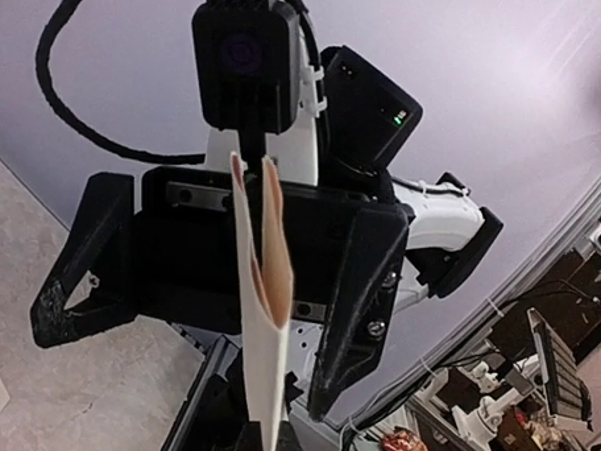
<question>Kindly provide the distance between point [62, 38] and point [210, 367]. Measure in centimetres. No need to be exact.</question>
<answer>Roughly 59 centimetres.</answer>
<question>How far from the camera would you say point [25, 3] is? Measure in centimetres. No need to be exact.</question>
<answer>Depth: 65 centimetres.</answer>
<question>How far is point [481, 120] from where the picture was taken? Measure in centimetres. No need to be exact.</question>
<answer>The camera is 67 centimetres from point [481, 120].</answer>
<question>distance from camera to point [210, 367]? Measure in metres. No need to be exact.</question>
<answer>Estimated at 0.69 metres.</answer>
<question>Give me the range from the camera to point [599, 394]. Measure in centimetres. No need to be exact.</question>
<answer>Roughly 330 centimetres.</answer>
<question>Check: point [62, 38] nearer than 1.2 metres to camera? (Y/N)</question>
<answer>Y</answer>
